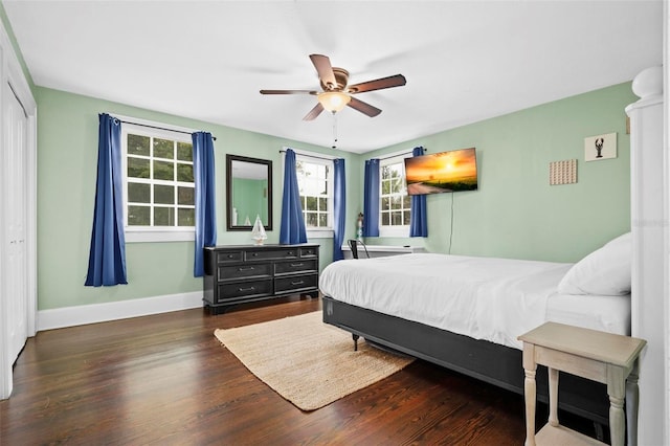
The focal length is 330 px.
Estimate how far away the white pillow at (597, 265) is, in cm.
154.5
